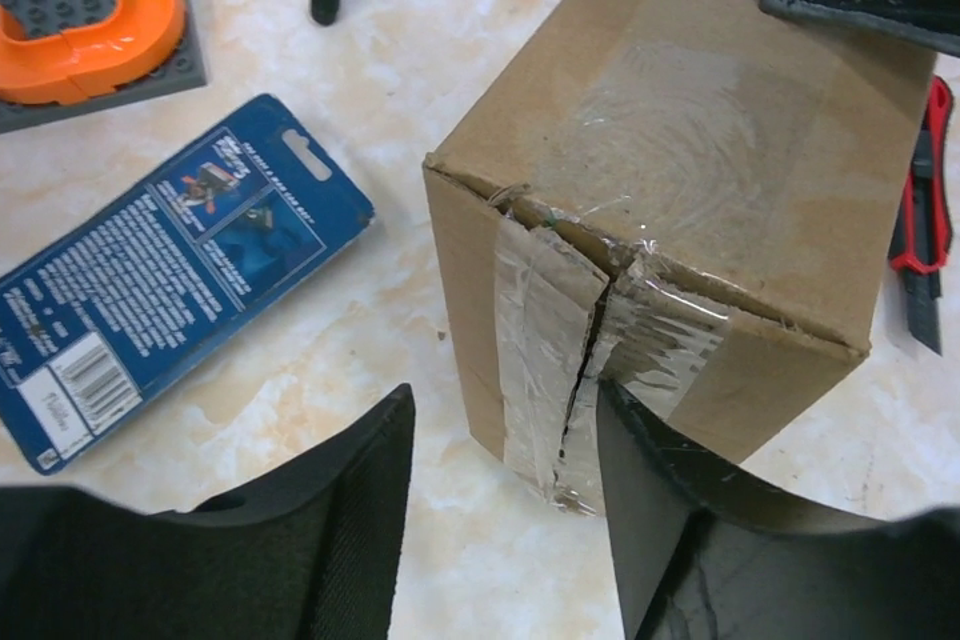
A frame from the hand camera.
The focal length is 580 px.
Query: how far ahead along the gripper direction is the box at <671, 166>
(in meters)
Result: 0.023
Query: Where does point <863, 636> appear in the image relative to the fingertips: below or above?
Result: Below.
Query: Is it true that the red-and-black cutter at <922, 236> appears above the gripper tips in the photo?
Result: Yes.
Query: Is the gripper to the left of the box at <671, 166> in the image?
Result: Yes.
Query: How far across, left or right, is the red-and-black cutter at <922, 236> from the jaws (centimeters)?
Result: 23.2 right
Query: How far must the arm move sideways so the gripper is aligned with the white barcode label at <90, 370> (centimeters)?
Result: 20.1 left
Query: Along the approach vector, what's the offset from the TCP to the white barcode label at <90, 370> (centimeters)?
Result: 7.6
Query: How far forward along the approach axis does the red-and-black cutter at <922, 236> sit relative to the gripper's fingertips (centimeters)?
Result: 16.2
